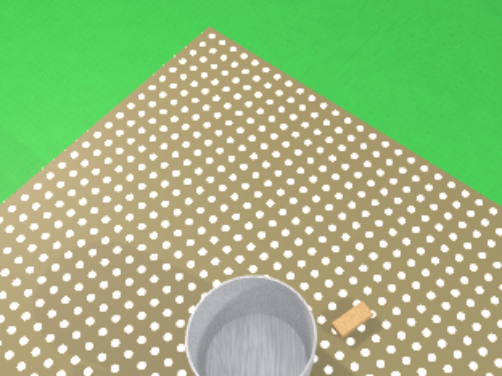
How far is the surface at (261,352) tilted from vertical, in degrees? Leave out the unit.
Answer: 90
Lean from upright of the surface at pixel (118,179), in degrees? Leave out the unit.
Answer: 90
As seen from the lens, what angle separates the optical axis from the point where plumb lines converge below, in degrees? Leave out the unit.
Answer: 31
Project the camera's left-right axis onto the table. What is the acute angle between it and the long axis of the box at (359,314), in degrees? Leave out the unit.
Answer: 34
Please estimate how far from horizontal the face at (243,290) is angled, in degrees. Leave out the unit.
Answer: 88
